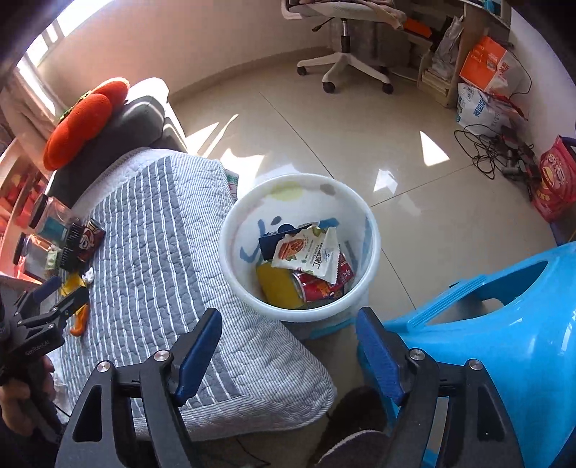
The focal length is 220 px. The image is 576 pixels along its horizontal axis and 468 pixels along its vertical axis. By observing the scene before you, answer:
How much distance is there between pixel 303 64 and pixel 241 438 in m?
1.702

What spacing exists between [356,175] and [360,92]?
631 mm

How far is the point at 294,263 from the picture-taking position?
0.313m

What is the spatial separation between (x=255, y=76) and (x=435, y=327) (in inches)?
61.64

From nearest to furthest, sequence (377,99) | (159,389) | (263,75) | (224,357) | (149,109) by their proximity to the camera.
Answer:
(159,389), (224,357), (149,109), (377,99), (263,75)

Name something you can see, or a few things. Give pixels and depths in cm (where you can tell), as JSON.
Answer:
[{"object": "dark blue box", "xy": [277, 241], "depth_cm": 33.8}, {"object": "nut packet", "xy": [306, 252], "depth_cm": 31.9}, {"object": "blue plastic stool", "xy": [504, 324]}, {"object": "white bin", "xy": [373, 230], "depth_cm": 24.2}]

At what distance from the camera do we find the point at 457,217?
55.2cm

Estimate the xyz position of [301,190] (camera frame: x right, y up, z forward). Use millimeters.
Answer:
(17, 88, 303)

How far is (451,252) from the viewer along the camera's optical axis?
516 millimetres

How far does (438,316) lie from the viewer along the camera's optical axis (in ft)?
1.486

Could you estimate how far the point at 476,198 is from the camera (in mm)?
566

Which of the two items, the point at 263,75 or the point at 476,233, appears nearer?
the point at 476,233

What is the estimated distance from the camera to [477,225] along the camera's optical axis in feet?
1.737

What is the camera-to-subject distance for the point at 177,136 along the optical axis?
601mm

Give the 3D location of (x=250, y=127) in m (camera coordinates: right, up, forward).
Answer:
(-0.169, 0.541, 0.839)

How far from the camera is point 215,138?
84.6cm

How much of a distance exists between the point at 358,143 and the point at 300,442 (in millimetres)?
943

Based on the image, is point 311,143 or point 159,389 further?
point 311,143
